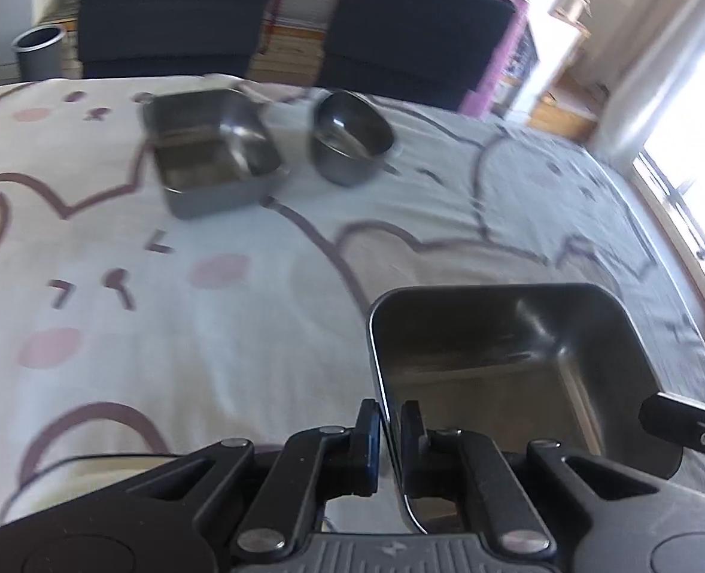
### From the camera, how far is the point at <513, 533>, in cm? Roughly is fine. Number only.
6

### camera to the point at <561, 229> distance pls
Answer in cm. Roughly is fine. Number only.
48

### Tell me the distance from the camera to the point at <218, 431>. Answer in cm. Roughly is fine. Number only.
26

